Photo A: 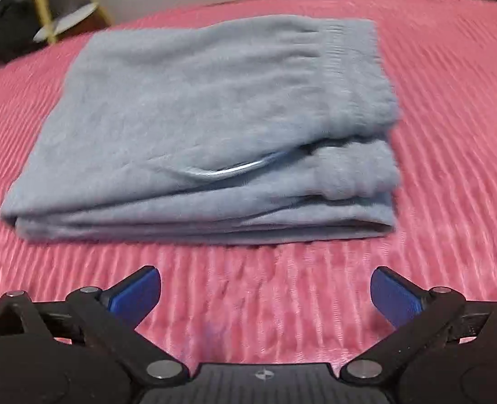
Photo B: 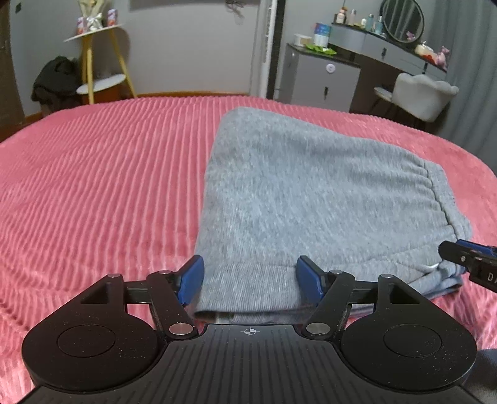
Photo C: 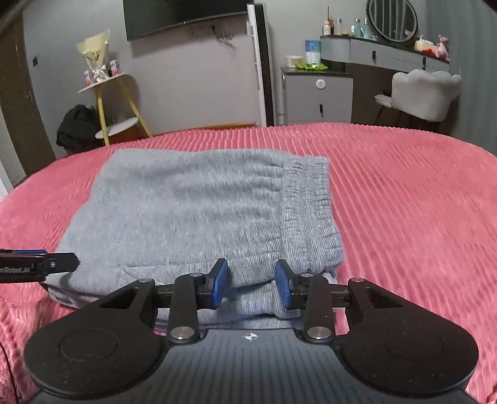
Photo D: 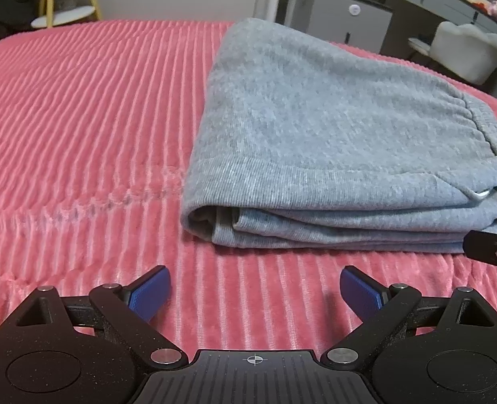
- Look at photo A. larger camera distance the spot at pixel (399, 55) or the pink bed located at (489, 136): The spot at pixel (399, 55).
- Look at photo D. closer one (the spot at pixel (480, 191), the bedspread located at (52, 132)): The spot at pixel (480, 191).
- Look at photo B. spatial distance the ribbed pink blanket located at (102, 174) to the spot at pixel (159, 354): 30.1 cm.
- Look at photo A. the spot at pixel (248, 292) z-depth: 20.6 cm.
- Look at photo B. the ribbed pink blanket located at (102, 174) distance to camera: 27.7 cm.
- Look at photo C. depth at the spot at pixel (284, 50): 130.0 cm.
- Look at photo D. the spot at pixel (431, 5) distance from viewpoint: 104.5 cm.
